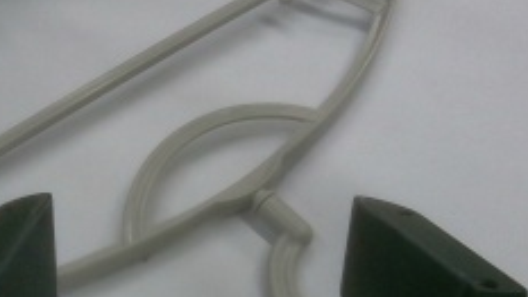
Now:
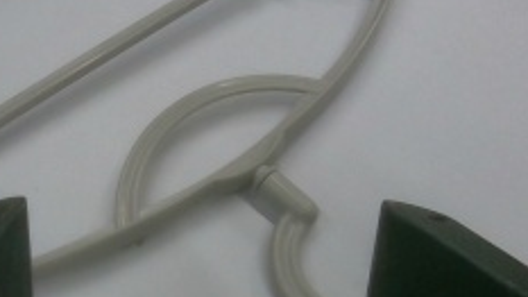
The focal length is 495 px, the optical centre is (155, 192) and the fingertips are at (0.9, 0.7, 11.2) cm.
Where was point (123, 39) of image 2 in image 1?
[133, 65]
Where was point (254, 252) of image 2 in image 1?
[252, 271]
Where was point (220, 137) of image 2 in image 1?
[222, 161]
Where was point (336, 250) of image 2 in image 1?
[329, 270]
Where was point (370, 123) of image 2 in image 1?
[363, 151]
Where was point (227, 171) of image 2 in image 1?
[229, 193]
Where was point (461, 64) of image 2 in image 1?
[449, 98]
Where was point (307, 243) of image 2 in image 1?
[302, 263]
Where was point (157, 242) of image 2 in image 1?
[161, 259]
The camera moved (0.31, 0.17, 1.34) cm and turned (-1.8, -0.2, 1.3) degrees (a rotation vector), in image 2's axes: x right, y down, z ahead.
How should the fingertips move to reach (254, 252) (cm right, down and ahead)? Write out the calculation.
Match in image 1: (252, 271)
Lens distortion: small
With the camera's turn undone = (252, 271) rotated by (1.8, 0.2, -1.3) degrees = (255, 253)
Parallax in x = 255 − 254 = 1 px, too small to triangulate
Estimated depth ≈ 19.5 cm
Right of the camera = (x − centre x) × depth ÷ focal length = (254 − 155) × 19.5 ÷ 495 = 3.9 cm
Down from the camera = (y − centre y) × depth ÷ focal length = (252 − 192) × 19.5 ÷ 495 = 2.4 cm
From the fingertips = (right, down, depth) − fingertips = (3.9, 2.4, 19.5) − (0.9, 0.7, 11.2) = (3.0, 1.7, 8.3) cm
Would the fingertips close on that exact spot? no
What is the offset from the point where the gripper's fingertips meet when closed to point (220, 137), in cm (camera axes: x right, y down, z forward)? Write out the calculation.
Match in image 1: (222, 161)
Lens distortion: small
With the camera's turn undone = (222, 161) rotated by (1.8, 0.2, -1.3) degrees = (223, 144)
Parallax in y = 144 − 137 = 7 px, too small to triangulate
Estimated depth ≈ 23.0 cm
Right of the camera = (x − centre x) × depth ÷ focal length = (220 − 155) × 23.0 ÷ 495 = 3.0 cm
Down from the camera = (y − centre y) × depth ÷ focal length = (137 − 192) × 23.0 ÷ 495 = -2.6 cm
From the fingertips = (right, down, depth) − fingertips = (3.0, -2.6, 23.0) − (0.9, 0.7, 11.2) = (2.1, -3.3, 11.8) cm
Would the fingertips close on that exact spot? no
